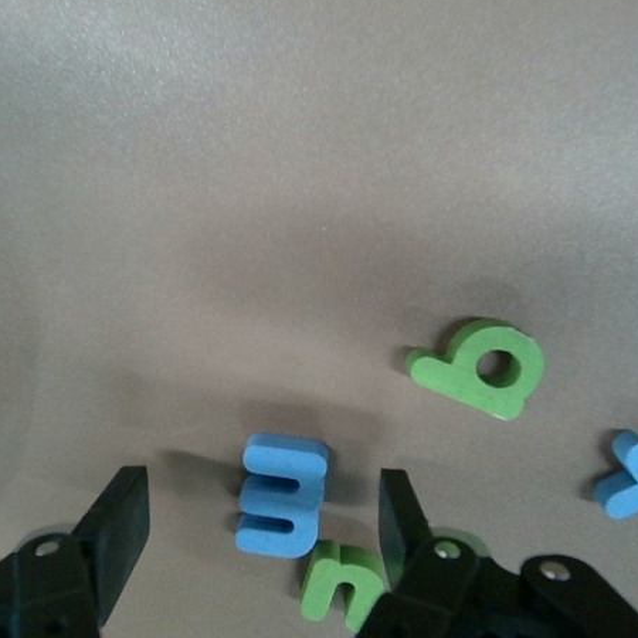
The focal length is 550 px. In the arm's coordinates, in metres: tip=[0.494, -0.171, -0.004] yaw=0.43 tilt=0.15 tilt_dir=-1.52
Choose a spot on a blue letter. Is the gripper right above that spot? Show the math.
Blue letter: pixel (285, 494)
Going straight down, the gripper lands at: (262, 511)
Gap right in the picture: about 0.008 m
Gap up in the picture: about 0.007 m
Picture right, in the arm's axes = (cos(yaw), sin(yaw)) = (cos(0.43), sin(0.43)) = (0.909, 0.417)
Picture up, in the arm's axes = (-sin(yaw), cos(yaw)) = (-0.417, 0.909)
Move = gap right * picture right + gap up * picture up = 0.008 * (0.909, 0.417) + 0.007 * (-0.417, 0.909) = (0.004, 0.010) m
Target = tip + move = (0.494, -0.171) + (0.004, 0.010) = (0.498, -0.161) m
Distance to move = sqrt(0.004^2 + 0.010^2) = 0.011 m
Lined up (within 0.02 m)? 0.011 < 0.02, so yes
